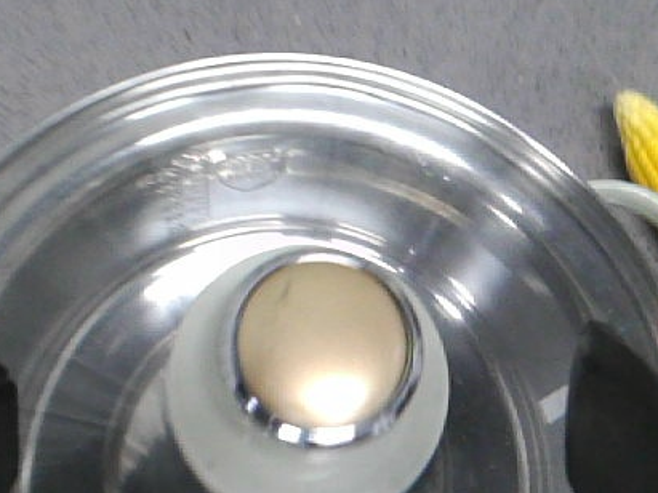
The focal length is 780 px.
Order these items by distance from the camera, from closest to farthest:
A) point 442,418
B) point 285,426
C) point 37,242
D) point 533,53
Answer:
point 285,426 < point 442,418 < point 37,242 < point 533,53

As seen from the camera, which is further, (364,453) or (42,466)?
(42,466)

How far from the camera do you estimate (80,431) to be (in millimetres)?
278

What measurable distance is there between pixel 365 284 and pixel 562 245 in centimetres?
11.0

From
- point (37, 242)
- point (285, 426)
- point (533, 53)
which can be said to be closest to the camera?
point (285, 426)

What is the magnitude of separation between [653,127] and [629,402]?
1.204 ft

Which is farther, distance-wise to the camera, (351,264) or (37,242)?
(37,242)

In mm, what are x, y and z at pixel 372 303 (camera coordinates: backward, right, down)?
(-179, 10, 13)

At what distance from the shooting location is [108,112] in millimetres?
263

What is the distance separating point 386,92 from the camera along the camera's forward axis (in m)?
0.27

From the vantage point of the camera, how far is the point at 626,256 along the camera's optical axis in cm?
25.8

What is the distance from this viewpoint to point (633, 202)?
0.928 ft

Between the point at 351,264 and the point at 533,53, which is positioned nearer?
the point at 351,264

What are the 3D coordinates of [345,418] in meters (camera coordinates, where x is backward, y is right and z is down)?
(-0.167, 0.003, 0.037)

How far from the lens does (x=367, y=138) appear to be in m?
0.28

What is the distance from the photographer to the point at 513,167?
26.8 centimetres

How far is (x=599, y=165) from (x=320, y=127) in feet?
0.76

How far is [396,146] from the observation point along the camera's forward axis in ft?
0.92

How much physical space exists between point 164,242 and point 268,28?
0.22 meters

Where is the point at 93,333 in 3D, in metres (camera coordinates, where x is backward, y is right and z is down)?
(-0.284, -0.085, 0.032)

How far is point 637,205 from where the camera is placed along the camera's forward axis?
283mm

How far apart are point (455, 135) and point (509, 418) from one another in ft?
0.35

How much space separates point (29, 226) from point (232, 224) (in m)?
0.08
